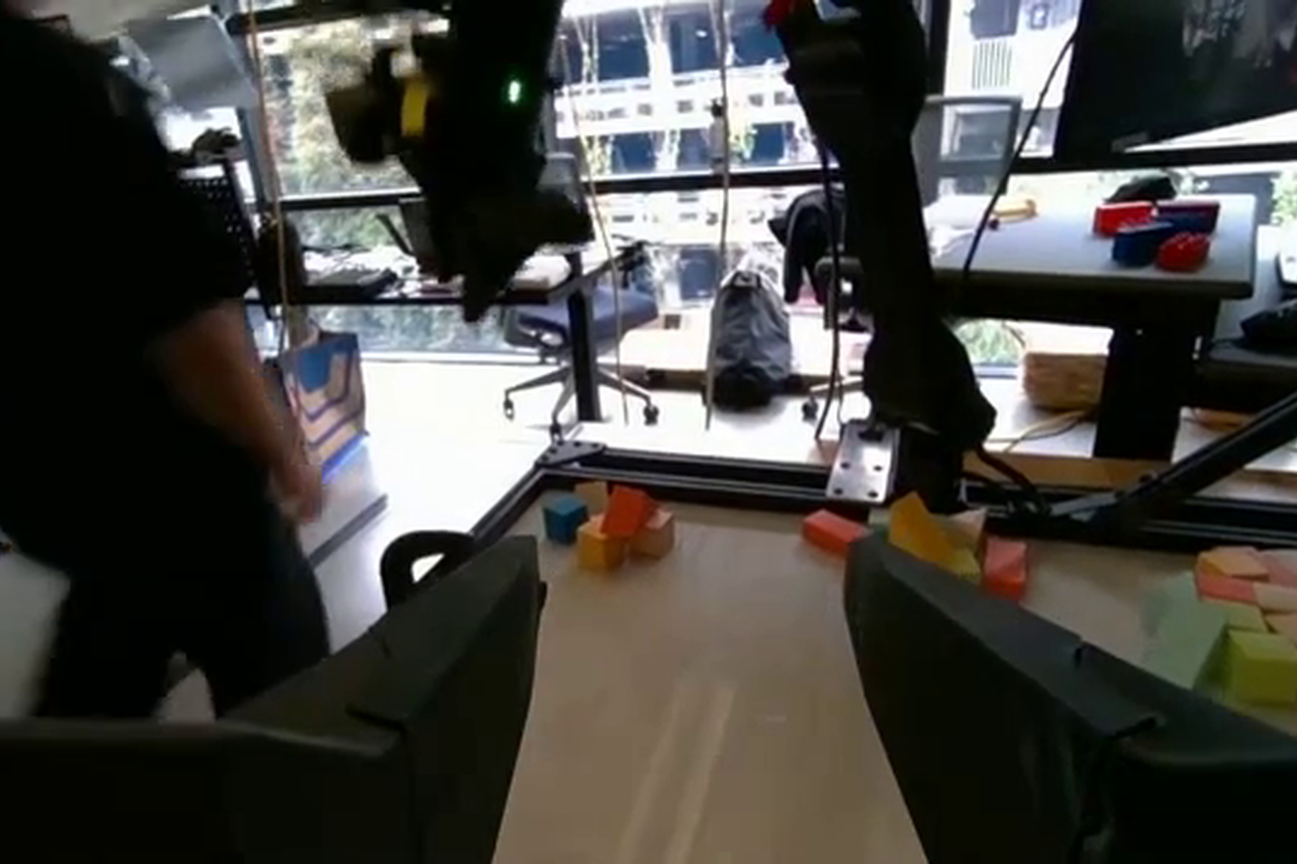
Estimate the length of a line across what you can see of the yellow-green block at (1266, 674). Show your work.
Physical size ≈ 3.9 cm
Endpoints: (1266, 635), (1266, 703)
Size in the image = 703 − 635 = 68 px
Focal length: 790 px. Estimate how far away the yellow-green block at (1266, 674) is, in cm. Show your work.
Depth = focal length × physical size / size in the image = 790 × 3.9 / 68 = 45.3 cm
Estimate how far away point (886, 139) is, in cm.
52.0
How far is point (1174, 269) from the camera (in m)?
0.835
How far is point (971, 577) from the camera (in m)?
0.560
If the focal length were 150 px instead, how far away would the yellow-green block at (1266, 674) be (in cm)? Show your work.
Depth = focal length × physical size / size in the image = 150 × 3.9 / 68 = 8.6 cm
